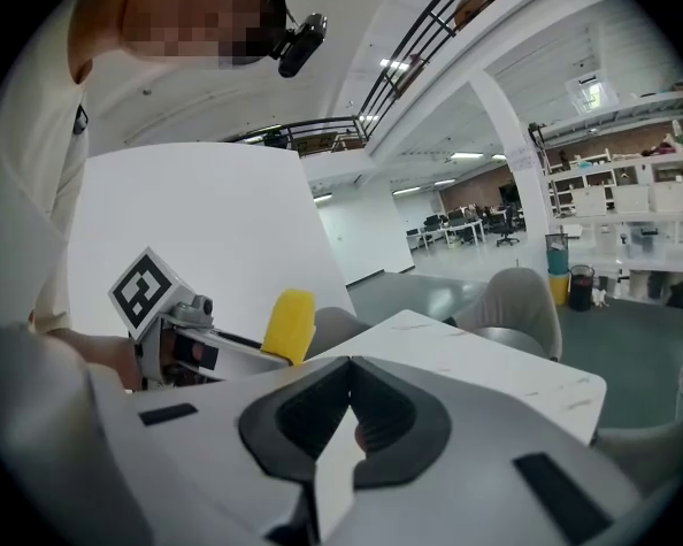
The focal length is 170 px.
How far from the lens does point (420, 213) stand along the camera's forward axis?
212.34 inches

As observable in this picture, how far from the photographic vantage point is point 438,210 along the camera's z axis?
5532 millimetres

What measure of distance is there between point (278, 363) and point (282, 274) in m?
1.198

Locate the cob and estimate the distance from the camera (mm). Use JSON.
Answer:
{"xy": [286, 324], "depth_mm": 164}

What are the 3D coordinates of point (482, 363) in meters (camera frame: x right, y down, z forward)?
(0.332, 0.216, 0.315)

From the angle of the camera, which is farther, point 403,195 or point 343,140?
point 403,195

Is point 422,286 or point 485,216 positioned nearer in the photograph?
point 422,286

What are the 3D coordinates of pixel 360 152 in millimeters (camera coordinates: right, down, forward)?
(351, -2335, 2973)

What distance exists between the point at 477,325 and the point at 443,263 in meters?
3.824

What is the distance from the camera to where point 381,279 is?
13.551 feet

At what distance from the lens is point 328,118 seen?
2.827 metres

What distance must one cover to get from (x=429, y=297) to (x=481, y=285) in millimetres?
828

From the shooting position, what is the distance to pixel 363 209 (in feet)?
14.287

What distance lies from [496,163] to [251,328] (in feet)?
23.454

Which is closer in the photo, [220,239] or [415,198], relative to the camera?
[220,239]

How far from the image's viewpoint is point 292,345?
158 mm

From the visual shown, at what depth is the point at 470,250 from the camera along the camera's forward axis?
414.2 centimetres

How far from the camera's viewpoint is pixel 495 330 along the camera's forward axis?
634 mm
